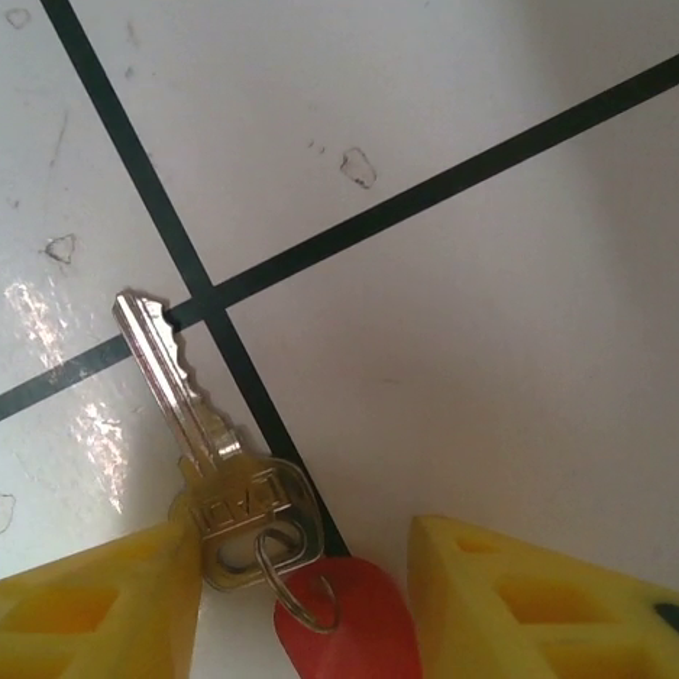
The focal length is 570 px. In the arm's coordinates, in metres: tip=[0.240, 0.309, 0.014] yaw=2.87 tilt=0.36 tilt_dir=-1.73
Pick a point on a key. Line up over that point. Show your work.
Key: at (238, 494)
Where the gripper would land: (303, 542)
Gap right in the image ≈ -0.011 m
Gap up in the image ≈ 0.008 m
Image right, in the arm's axes = (cos(yaw), sin(yaw)) = (cos(2.87), sin(2.87)) = (-0.963, 0.268)
Image up, in the arm's axes = (-sin(yaw), cos(yaw)) = (-0.268, -0.963)
Move = gap right · image right + gap up · image up = -0.011 · (-0.963, 0.268) + 0.008 · (-0.268, -0.963) = (0.008, -0.011) m
New position = tip + move = (0.240, 0.309) + (0.008, -0.011) = (0.248, 0.298) m
Length of the move = √(0.008² + (-0.011)²) = 0.014 m
Lined up before moving (within 0.02 m)? 0.014 < 0.02, so yes
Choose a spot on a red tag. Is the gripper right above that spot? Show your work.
Red tag: at (372, 643)
Where the gripper would land: (303, 542)
Gap right in the image ≈ 0.012 m
Gap up in the image ≈ -0.015 m
Image right, in the arm's axes = (cos(yaw), sin(yaw)) = (cos(2.87), sin(2.87)) = (-0.963, 0.268)
Image up, in the arm's axes = (-sin(yaw), cos(yaw)) = (-0.268, -0.963)
Move = gap right · image right + gap up · image up = 0.012 · (-0.963, 0.268) + (-0.015) · (-0.268, -0.963) = (-0.008, 0.018) m
New position = tip + move = (0.240, 0.309) + (-0.008, 0.018) = (0.232, 0.327) m
Length of the move = √((-0.008)² + 0.018²) = 0.01970 m
Lined up (within 0.02 m)? 0.01970 < 0.02, so yes
